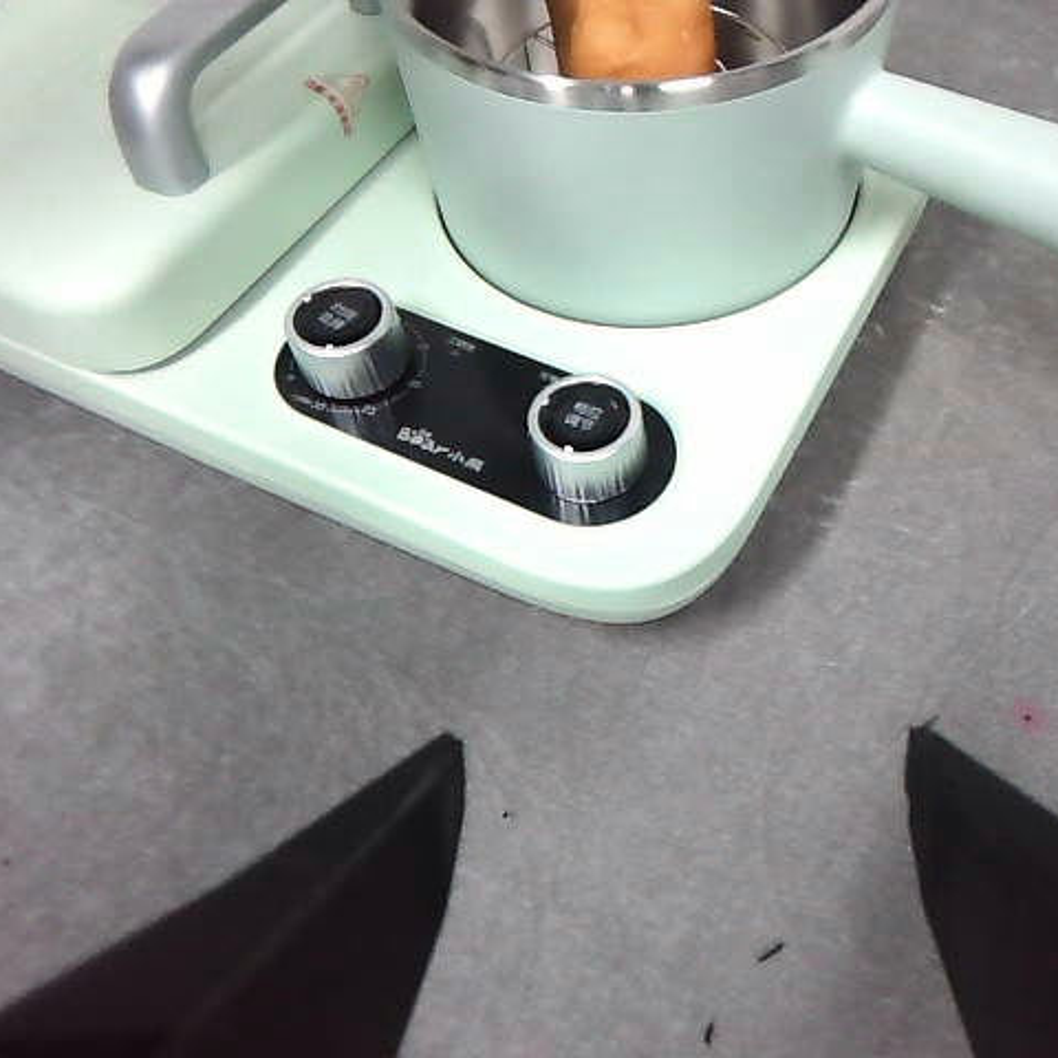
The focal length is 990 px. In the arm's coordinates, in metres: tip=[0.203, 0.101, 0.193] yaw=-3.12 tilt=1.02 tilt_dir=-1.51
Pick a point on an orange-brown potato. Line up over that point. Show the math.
Orange-brown potato: at (633, 34)
Spot straight below the gripper: (724, 1039)
Offset right in the image ≈ -0.016 m
Offset up in the image ≈ 0.237 m
Image right, in the arm's axes = (cos(yaw), sin(yaw)) = (cos(-3.12), sin(-3.12)) = (-1.000, -0.022)
Image up, in the arm's axes = (-sin(yaw), cos(yaw)) = (0.022, -1.000)
Move = offset right × image right + offset up × image up = -0.016 × (-1.000, -0.022) + 0.237 × (0.022, -1.000) = (0.021, -0.237) m
Goal = tip + move = (0.203, 0.101) + (0.021, -0.237) = (0.224, -0.136) m
Distance to move = √(0.021² + (-0.237)²) = 0.238 m
Lined up before moving (within 0.02 m)? 0.238 ≥ 0.02, so no
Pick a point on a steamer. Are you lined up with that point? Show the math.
Steamer: at (642, 186)
Spot straight below the gripper: (724, 1039)
Offset right in the image ≈ -0.015 m
Offset up in the image ≈ 0.194 m
Image right, in the arm's axes = (cos(yaw), sin(yaw)) = (cos(-3.12), sin(-3.12)) = (-1.000, -0.022)
Image up, in the arm's axes = (-sin(yaw), cos(yaw)) = (0.022, -1.000)
Move = offset right × image right + offset up × image up = -0.015 × (-1.000, -0.022) + 0.194 × (0.022, -1.000) = (0.019, -0.194) m
Goal = tip + move = (0.203, 0.101) + (0.019, -0.194) = (0.222, -0.093) m
Distance to move = √(0.019² + (-0.194)²) = 0.195 m
Lined up (within 0.02 m)? 0.195 ≥ 0.02, so no
